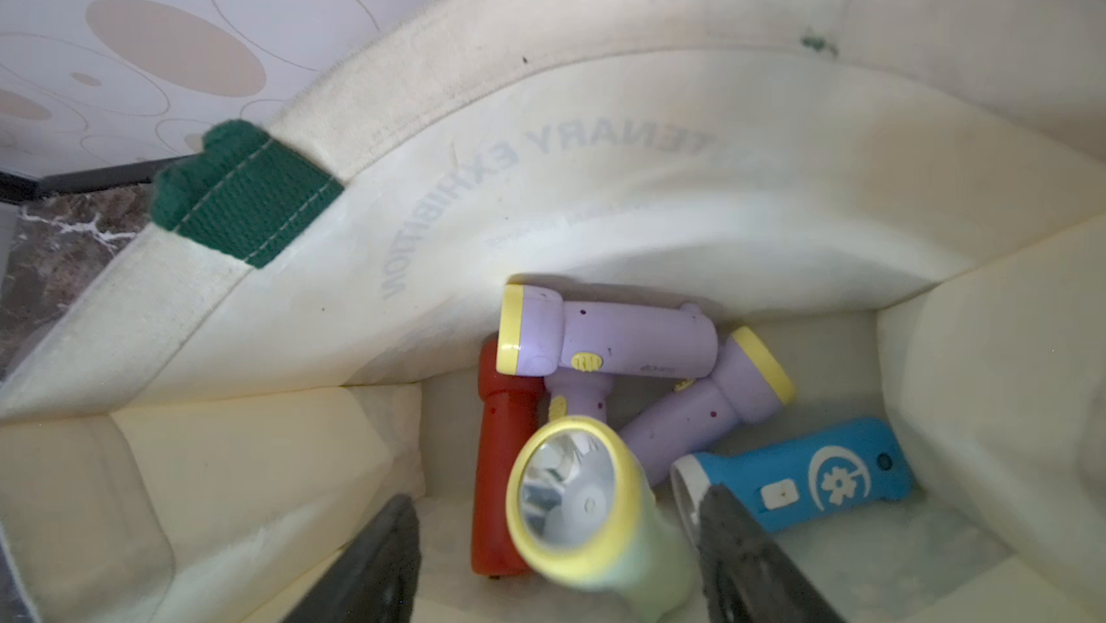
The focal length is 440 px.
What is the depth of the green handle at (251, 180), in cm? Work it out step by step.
Actual size ≈ 3.9 cm
Opposite edges: (209, 249), (277, 139)
Size in pixels = √((277 − 209)² + (249 − 139)²) = 129 px
Distance = focal length × actual size ÷ size in pixels = 440 × 3.9 ÷ 129 = 13.3 cm
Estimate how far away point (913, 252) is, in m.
0.168
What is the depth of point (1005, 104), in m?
0.088
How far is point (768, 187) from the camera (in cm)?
16.7
